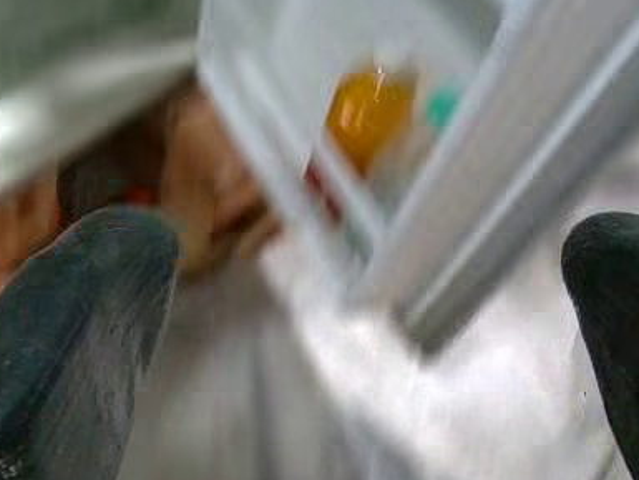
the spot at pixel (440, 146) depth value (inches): 16.3
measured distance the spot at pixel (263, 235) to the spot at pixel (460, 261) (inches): 20.8
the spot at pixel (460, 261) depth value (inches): 19.3
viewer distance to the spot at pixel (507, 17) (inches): 13.5
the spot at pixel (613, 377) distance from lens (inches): 3.6
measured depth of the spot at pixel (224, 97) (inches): 27.3
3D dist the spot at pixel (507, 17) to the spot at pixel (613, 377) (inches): 11.4
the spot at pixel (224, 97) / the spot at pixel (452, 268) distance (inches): 12.8
